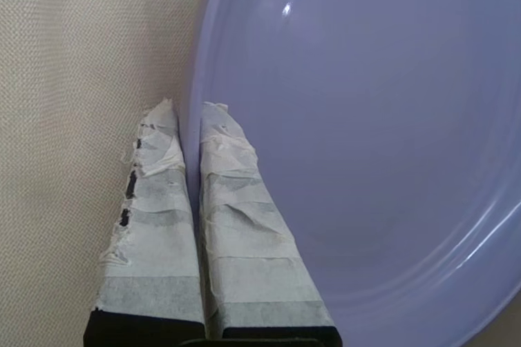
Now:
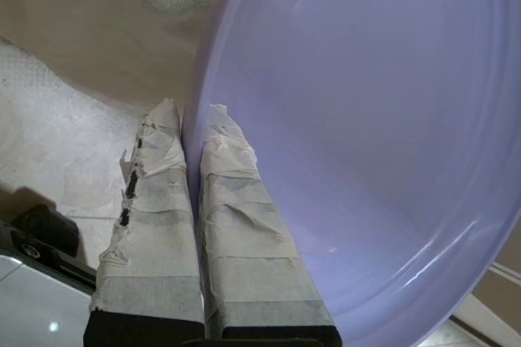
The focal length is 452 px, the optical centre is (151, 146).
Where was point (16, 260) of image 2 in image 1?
out of view
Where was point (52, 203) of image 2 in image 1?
out of view
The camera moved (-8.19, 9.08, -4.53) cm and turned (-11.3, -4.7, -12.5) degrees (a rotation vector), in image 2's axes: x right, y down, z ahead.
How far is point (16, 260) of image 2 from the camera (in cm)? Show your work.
Same point in image 1: out of view, so can't triangulate
Depth ~ 42.3 cm
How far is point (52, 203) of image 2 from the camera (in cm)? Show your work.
Same point in image 1: out of view, so can't triangulate
Depth ~ 68.0 cm
